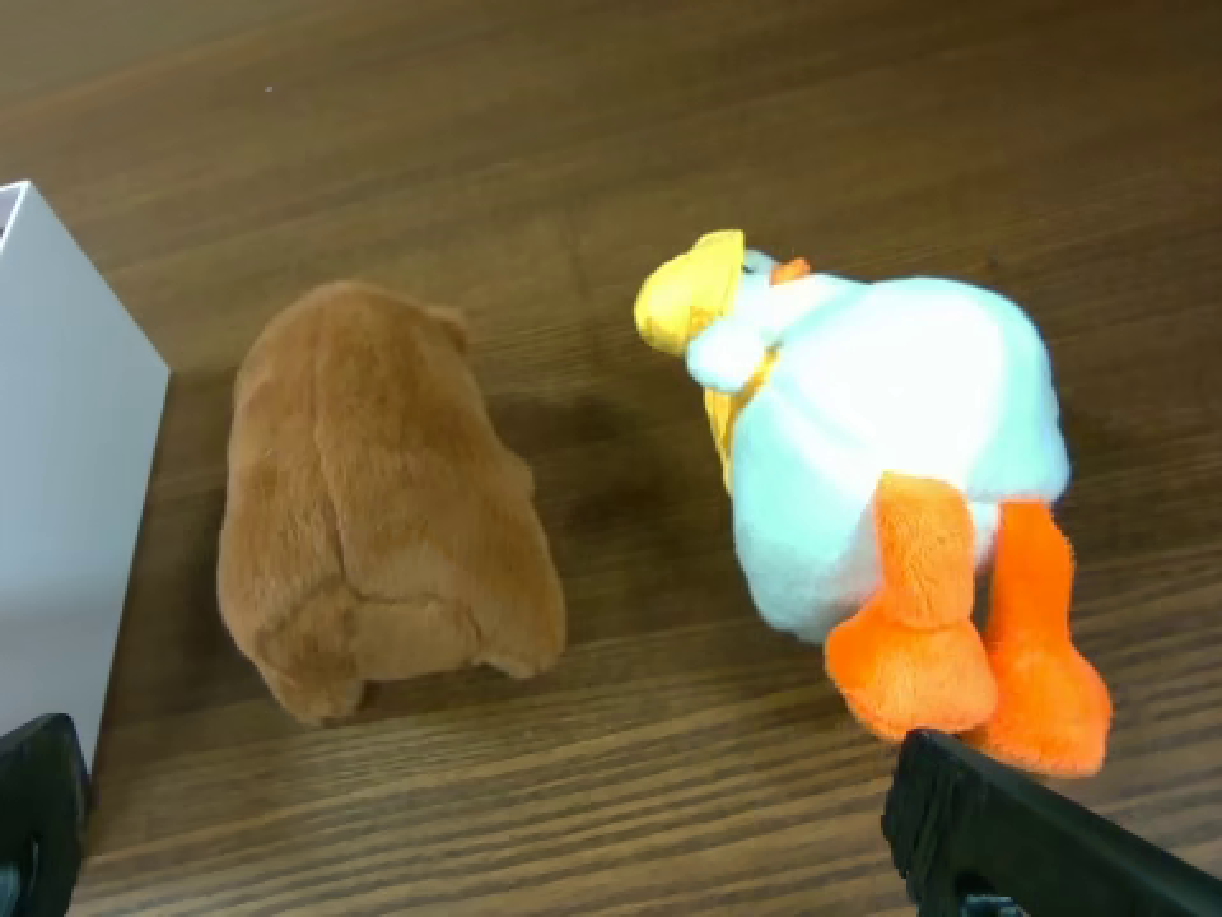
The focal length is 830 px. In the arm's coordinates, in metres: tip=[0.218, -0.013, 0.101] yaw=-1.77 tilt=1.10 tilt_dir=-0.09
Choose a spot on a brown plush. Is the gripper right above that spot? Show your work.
Brown plush: at (388, 576)
Spot straight below the gripper: below the image
Error right in the image: about -0.036 m
Error up in the image: about 0.057 m
Image right, in the arm's axes = (cos(yaw), sin(yaw)) = (cos(-1.77), sin(-1.77)) = (-0.198, -0.980)
Image up, in the arm's axes = (-sin(yaw), cos(yaw)) = (0.980, -0.198)
Move = error right * image right + error up * image up = -0.036 * (-0.198, -0.980) + 0.057 * (0.980, -0.198) = (0.063, 0.024) m
New position = tip + move = (0.218, -0.013) + (0.063, 0.024) = (0.281, 0.011) m
Distance to move = sqrt(0.063^2 + 0.024^2) = 0.067 m
Lined up (within 0.02 m)? 0.067 >= 0.02, so no
